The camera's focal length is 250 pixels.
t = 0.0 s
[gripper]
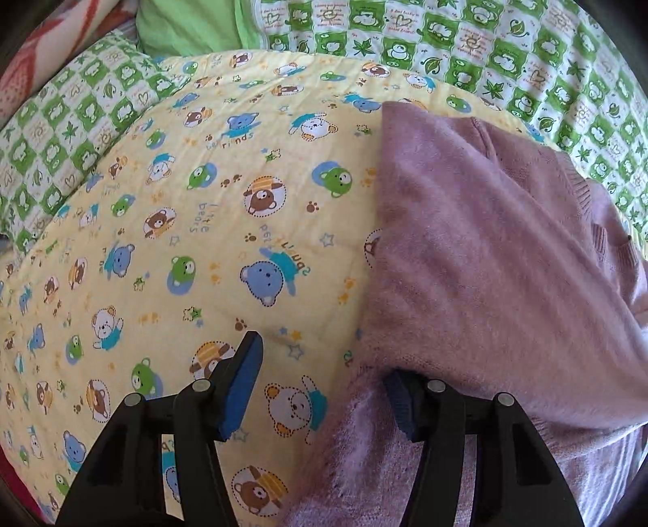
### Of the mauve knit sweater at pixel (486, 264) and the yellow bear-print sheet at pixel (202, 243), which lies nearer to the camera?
The mauve knit sweater.

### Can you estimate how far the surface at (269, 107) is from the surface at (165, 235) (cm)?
Approx. 15.4 cm.

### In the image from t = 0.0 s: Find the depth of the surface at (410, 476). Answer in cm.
Approx. 9.1 cm.

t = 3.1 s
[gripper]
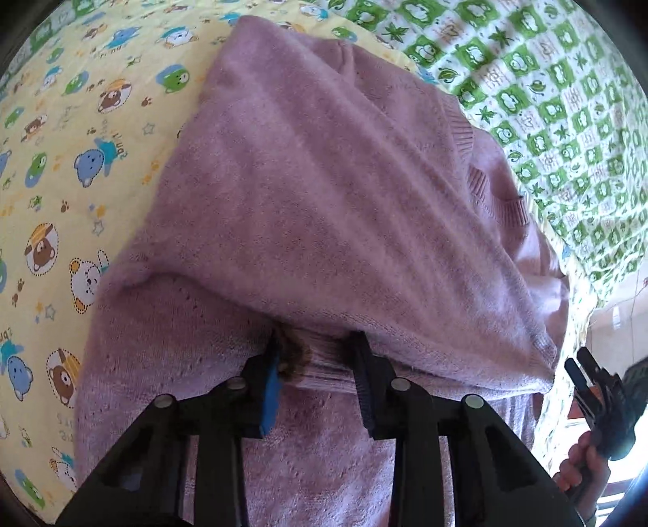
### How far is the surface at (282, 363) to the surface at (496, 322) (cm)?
Approx. 18.8 cm.

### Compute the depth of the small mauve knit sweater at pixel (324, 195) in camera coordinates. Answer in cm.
Approx. 12.8 cm.

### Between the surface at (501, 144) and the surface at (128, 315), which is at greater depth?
The surface at (501, 144).

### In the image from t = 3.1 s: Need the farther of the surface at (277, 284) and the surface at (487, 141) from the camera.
The surface at (487, 141).

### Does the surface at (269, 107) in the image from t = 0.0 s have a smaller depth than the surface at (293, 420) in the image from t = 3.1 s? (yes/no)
No.

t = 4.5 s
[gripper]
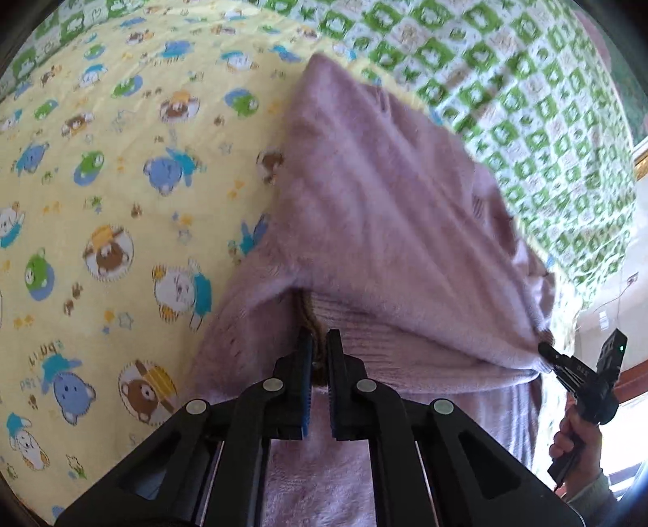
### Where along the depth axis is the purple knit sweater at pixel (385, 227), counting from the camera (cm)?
Approx. 15.8 cm.

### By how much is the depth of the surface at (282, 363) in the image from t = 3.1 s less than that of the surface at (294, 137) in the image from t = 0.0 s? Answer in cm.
7.4 cm.

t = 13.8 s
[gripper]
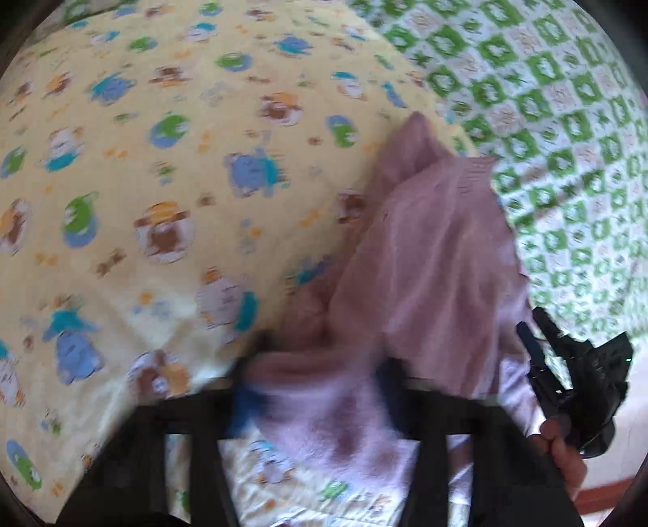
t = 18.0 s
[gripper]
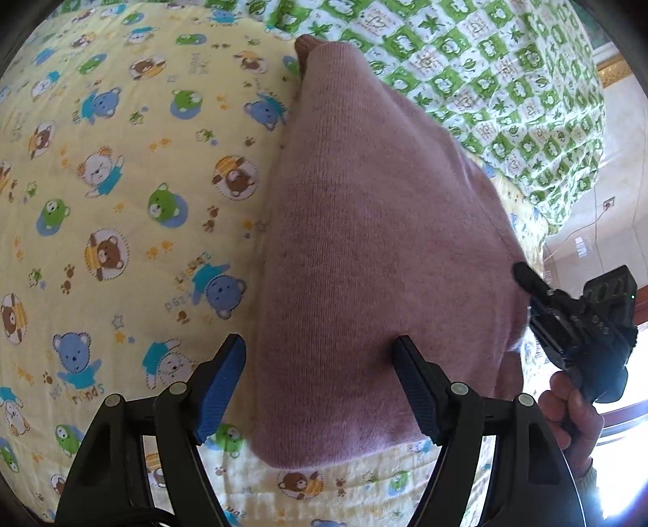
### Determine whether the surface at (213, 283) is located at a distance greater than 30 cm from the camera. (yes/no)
No.

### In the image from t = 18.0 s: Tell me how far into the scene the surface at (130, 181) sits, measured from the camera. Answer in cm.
Approx. 12.8 cm.

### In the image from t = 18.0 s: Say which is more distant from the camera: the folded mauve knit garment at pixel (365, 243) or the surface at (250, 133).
The surface at (250, 133).

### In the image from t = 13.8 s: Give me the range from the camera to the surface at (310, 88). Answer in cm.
Approx. 16.4 cm.

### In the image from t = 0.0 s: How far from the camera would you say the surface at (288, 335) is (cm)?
Approx. 13.7 cm.

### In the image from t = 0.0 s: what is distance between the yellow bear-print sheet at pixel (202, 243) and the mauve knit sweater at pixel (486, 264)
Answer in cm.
Approx. 18.2 cm.

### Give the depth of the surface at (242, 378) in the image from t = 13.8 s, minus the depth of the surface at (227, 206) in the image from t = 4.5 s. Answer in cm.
-6.1 cm.

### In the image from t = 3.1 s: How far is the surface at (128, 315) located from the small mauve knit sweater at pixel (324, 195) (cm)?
Approx. 11.9 cm.

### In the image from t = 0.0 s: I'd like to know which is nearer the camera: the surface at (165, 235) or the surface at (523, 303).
The surface at (523, 303).

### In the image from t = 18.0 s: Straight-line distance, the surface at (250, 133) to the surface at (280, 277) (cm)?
Approx. 13.4 cm.

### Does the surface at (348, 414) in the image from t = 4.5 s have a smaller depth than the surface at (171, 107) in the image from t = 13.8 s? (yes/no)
Yes.

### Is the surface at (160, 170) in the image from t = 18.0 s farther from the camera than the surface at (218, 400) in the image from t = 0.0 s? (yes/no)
Yes.

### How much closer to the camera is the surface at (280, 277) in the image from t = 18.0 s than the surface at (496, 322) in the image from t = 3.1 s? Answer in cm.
6.2 cm.

